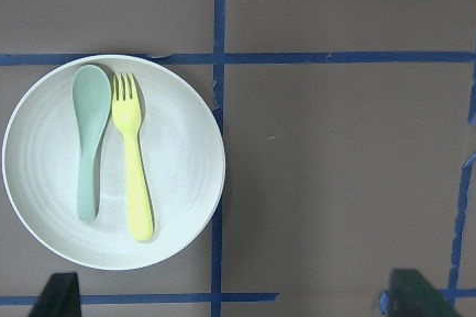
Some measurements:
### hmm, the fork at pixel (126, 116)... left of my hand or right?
left

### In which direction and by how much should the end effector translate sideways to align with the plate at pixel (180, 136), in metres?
left: 0.033m

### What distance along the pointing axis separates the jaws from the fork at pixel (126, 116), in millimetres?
302mm

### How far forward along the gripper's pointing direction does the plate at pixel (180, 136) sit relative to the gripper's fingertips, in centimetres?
32.0cm

